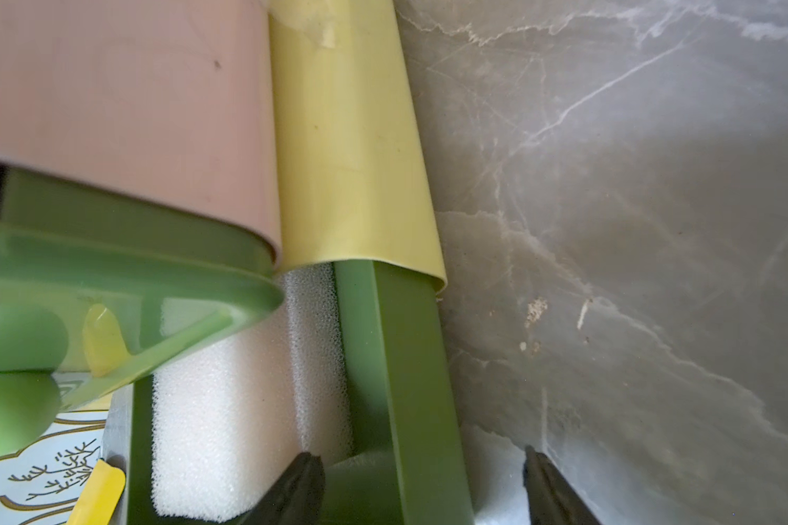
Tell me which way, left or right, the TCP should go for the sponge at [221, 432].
Left
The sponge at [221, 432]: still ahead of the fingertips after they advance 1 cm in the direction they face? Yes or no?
Yes
